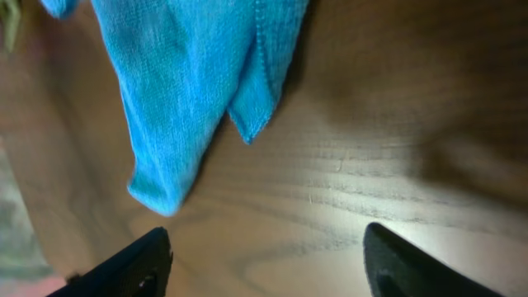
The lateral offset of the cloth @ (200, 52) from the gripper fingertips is 0.030 m left.
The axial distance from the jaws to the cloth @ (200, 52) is 0.066 m.
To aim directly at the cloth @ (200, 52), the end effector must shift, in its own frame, up.
